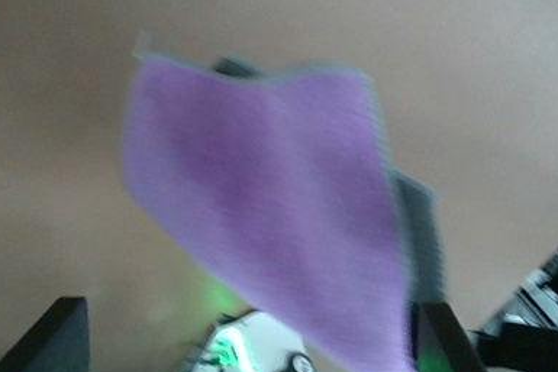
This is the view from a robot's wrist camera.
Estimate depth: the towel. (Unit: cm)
approx. 20.5 cm

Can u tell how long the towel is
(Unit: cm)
approx. 15.0 cm

